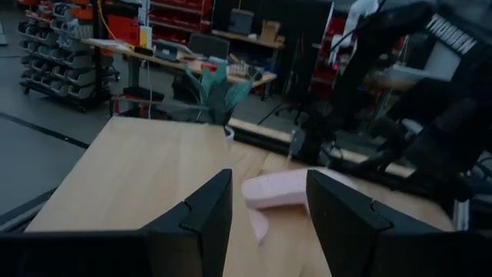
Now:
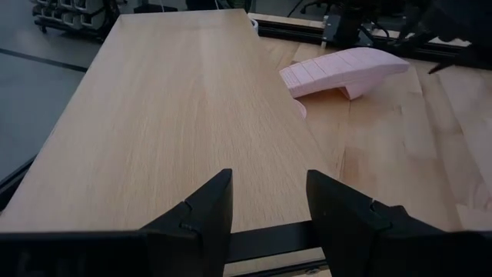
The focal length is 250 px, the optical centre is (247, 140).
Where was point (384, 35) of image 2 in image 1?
[339, 156]
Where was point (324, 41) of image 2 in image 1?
[289, 154]
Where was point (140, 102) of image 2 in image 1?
[111, 212]
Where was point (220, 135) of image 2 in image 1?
hidden
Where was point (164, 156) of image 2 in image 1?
out of view
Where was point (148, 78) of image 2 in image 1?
[125, 185]
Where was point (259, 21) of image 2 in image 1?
[235, 129]
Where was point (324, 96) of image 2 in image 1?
[286, 208]
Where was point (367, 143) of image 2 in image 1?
[322, 262]
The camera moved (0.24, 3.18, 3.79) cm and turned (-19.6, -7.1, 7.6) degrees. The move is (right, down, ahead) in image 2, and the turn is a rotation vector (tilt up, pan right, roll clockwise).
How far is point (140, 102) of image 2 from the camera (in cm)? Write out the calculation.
In image 1: (111, 212)
Lens distortion: small
Corrected for the turn = (111, 212) rotated by (19.6, 7.1, -7.6) degrees = (158, 137)
Parallax in y = 137 - 102 = 35 px
Pixels from centre = 137 - 140 = -3 px
Depth = (focal length * move down - pixels from centre * move ahead) / parallax = (250 * 3.18 - (-3) * 3.79) / 35 = (795 - (-11.37)) / 35 = 806.37 / 35 = 23.0 cm
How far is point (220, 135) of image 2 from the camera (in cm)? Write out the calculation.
In image 1: hidden, so can't triangulate
Estimated depth: about 19.1 cm
